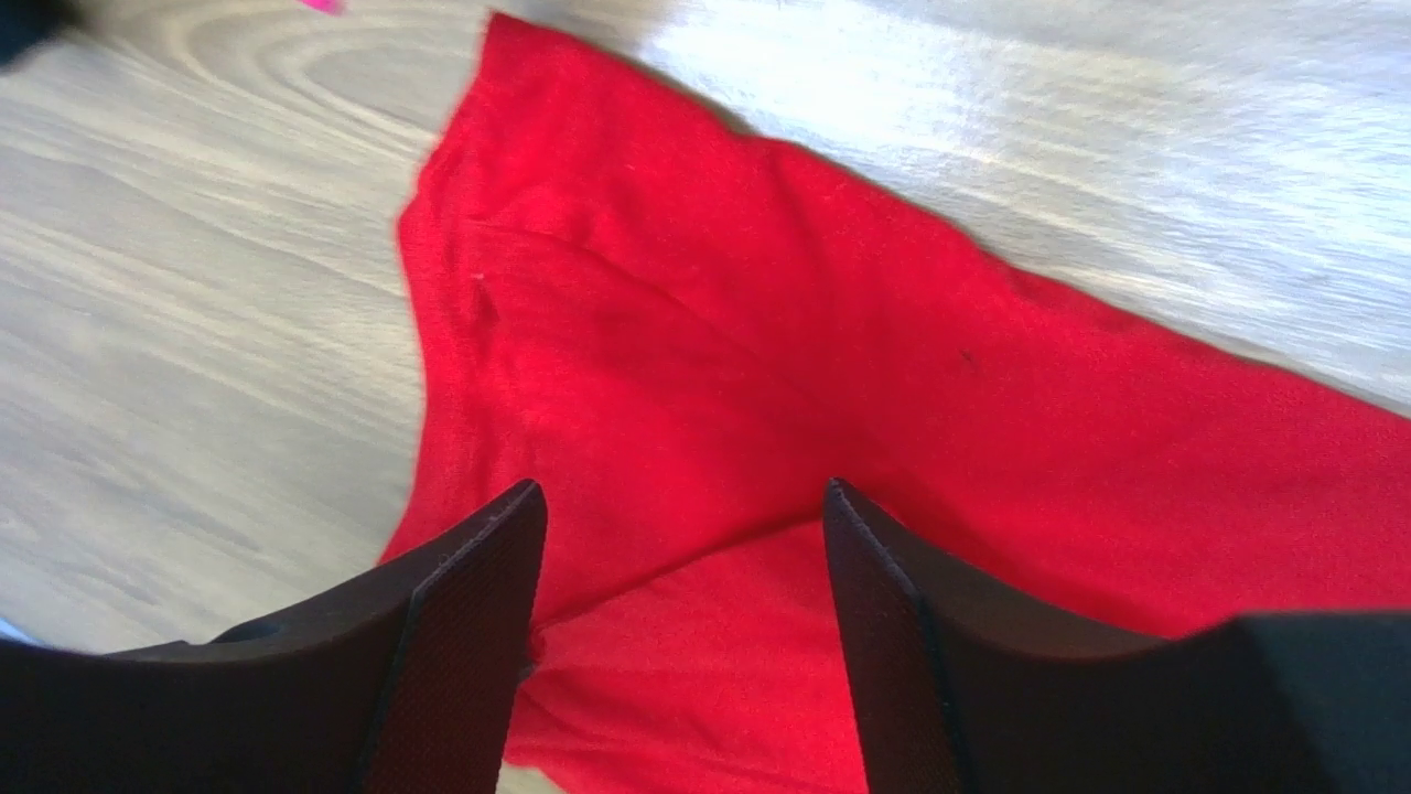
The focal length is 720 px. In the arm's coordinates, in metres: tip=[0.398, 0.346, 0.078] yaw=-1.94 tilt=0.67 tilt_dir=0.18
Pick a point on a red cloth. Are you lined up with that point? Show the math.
Red cloth: at (863, 398)
Where the gripper would land, going straight down: (775, 410)
Offset right in the image ≈ 0.025 m
Offset up in the image ≈ 0.005 m
Image right, in the arm's axes = (cos(yaw), sin(yaw)) = (cos(-1.94), sin(-1.94)) = (-0.361, -0.933)
Image up, in the arm's axes = (-sin(yaw), cos(yaw)) = (0.933, -0.361)
Move = offset right × image right + offset up × image up = 0.025 × (-0.361, -0.933) + 0.005 × (0.933, -0.361) = (-0.004, -0.025) m
New position = tip + move = (0.398, 0.346) + (-0.004, -0.025) = (0.394, 0.321) m
Length of the move = √((-0.004)² + (-0.025)²) = 0.025 m
Lined up (within 0.02 m)? 0.025 ≥ 0.02, so no
